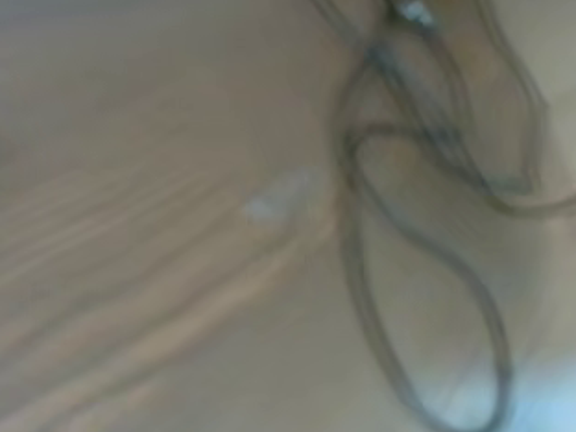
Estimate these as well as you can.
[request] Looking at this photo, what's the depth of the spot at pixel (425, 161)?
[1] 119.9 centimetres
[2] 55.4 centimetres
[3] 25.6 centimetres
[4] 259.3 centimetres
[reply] 2
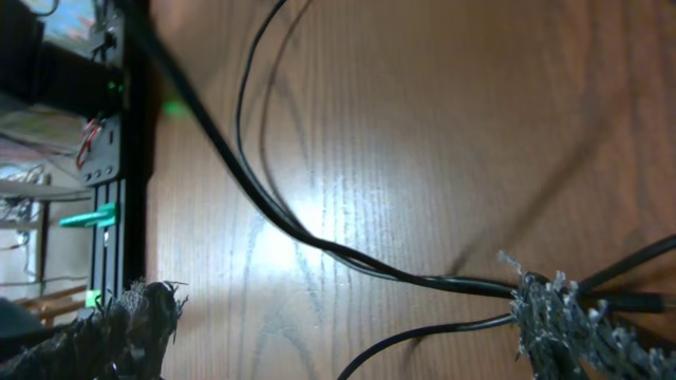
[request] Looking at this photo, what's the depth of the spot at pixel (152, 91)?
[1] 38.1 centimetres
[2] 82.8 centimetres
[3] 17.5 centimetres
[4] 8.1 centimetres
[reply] 1
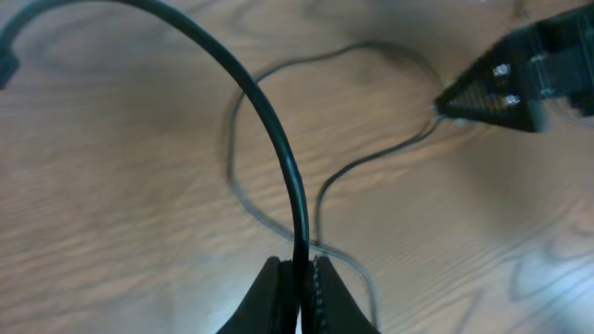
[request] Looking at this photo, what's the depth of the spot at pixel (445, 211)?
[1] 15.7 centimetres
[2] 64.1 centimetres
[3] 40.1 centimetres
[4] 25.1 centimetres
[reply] 3
